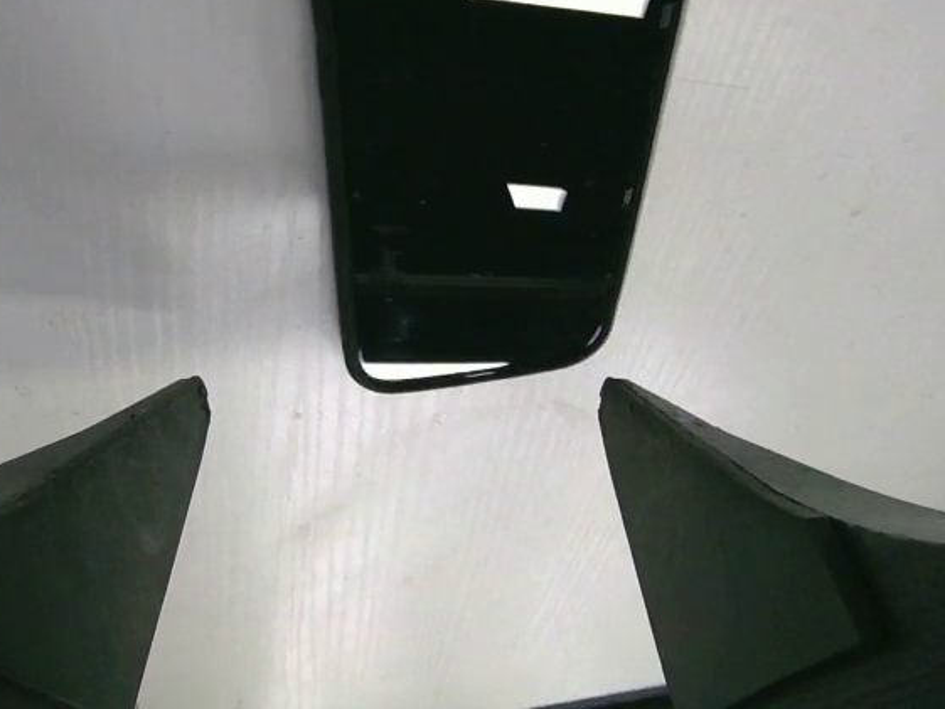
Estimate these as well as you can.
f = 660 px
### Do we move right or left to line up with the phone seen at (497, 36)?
Right

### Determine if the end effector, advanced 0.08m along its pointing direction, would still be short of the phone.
Nope

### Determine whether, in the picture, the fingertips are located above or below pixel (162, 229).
Below

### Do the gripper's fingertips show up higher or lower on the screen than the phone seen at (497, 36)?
Lower

